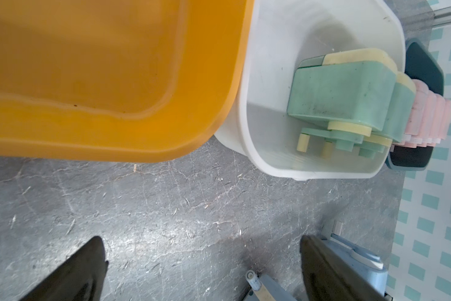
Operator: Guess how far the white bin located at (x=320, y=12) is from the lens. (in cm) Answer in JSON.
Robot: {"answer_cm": 21}
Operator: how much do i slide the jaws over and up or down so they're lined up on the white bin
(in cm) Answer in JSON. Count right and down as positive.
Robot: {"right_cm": 13, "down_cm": -10}
